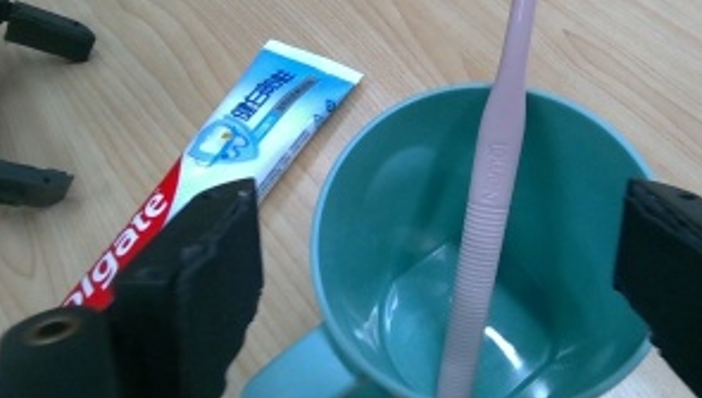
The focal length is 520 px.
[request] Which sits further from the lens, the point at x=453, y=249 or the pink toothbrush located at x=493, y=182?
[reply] the point at x=453, y=249
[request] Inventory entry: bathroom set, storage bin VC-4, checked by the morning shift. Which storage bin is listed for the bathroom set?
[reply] The bathroom set is listed under storage bin VC-4.
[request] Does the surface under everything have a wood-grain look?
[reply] Yes, light wood grain.
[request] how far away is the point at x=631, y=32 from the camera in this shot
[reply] 26.5 centimeters
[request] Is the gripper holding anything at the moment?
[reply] Nothing, its jaws look open.
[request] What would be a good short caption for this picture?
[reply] Toothbrush in a teal cup beside toothpaste
